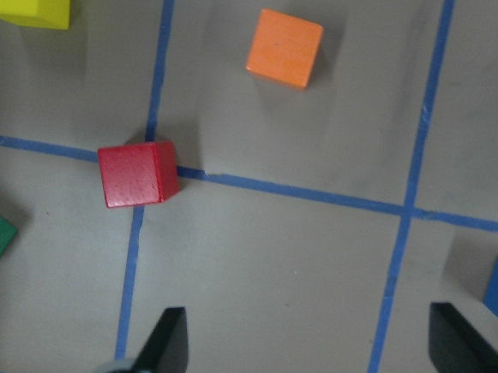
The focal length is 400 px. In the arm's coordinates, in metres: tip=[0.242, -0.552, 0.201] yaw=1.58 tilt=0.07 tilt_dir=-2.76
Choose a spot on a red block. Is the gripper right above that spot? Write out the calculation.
Red block: pixel (138, 172)
Spot straight below the gripper: (295, 221)
Gap right in the image: about -0.127 m
Gap up in the image: about 0.052 m
Image right, in the arm's axes = (cos(yaw), sin(yaw)) = (cos(1.58), sin(1.58)) = (-0.009, 1.000)
Image up, in the arm's axes = (-sin(yaw), cos(yaw)) = (-1.000, -0.009)
Move = gap right * image right + gap up * image up = -0.127 * (-0.009, 1.000) + 0.052 * (-1.000, -0.009) = (-0.051, -0.127) m
Goal = tip + move = (0.242, -0.552) + (-0.051, -0.127) = (0.191, -0.679) m
Distance to move = sqrt((-0.051)^2 + (-0.127)^2) = 0.137 m
Lined up (within 0.02 m)? 0.137 >= 0.02, so no
